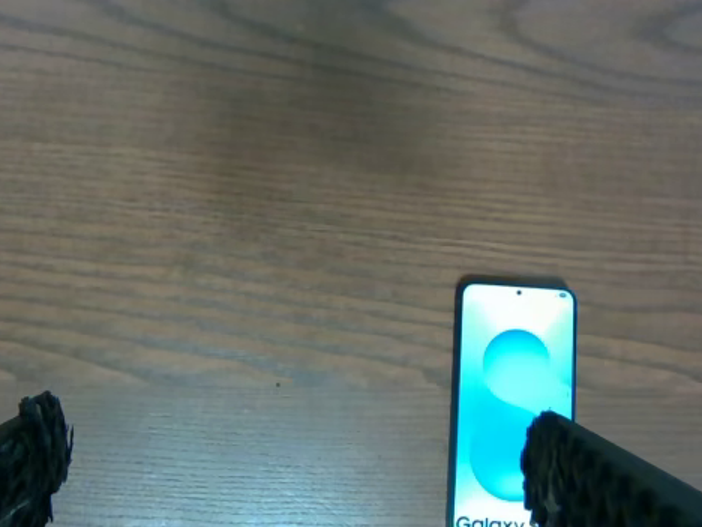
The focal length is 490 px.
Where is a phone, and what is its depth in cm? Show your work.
Location: (513, 343)
Endpoints: (452, 406), (573, 411)
Apparent size = √((573 - 452)² + (411 - 406)²) = 121 px
Real size ≈ 7.6 cm
Depth = focal length · real size / apparent size = 490 · 7.6 / 121 = 30.8 cm
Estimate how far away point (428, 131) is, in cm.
31.4
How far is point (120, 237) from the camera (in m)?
0.291
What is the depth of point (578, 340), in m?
0.310
